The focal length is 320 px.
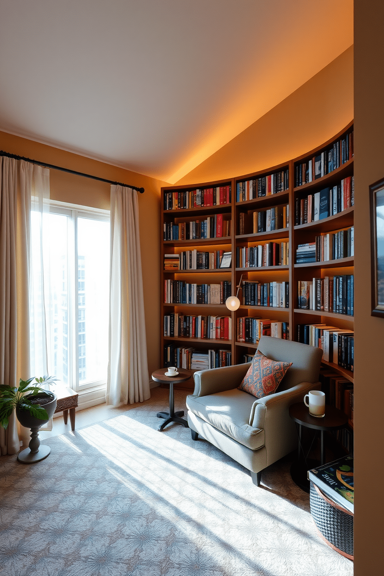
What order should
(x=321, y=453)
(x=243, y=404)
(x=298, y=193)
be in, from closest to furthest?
(x=321, y=453), (x=243, y=404), (x=298, y=193)

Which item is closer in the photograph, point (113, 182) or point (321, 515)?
point (321, 515)

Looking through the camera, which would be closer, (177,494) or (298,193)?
(177,494)

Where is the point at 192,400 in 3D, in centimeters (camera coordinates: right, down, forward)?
(0, 93, 261)

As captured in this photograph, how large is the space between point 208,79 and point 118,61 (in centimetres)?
83

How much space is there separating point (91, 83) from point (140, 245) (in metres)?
1.80

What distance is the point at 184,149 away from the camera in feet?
12.1

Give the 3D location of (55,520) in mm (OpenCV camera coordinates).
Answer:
(-786, 1332, 1812)

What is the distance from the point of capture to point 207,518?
5.99 feet

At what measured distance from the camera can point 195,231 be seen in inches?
152

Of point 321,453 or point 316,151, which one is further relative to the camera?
point 316,151

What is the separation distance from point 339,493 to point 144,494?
1.18 metres

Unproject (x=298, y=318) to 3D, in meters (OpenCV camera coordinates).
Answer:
(1.03, 0.30, 3.04)

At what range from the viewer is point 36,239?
2837 millimetres

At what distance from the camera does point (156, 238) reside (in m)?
4.08

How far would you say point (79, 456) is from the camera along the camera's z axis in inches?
97.9

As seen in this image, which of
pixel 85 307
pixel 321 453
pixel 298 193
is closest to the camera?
pixel 321 453

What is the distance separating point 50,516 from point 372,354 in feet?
6.45

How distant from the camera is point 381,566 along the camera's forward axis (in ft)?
3.30

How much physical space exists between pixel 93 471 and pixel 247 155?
11.6ft

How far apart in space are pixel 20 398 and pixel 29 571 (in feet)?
3.89

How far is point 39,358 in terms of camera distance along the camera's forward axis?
285 cm

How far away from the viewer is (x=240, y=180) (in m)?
3.52
